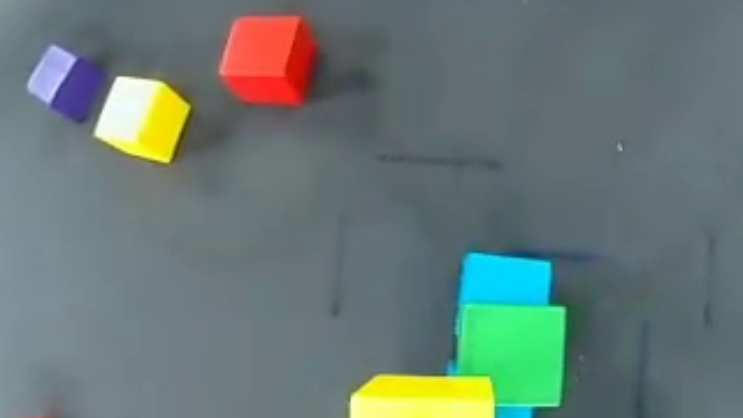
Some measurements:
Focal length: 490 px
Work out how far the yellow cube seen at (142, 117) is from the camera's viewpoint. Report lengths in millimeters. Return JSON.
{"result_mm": 175}
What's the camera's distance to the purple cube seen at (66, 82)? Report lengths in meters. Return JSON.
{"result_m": 0.180}
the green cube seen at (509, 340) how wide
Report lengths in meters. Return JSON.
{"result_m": 0.030}
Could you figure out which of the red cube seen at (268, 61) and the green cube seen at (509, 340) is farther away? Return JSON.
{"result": "red cube"}
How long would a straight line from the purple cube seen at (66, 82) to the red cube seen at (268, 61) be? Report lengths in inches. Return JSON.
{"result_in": 4.7}
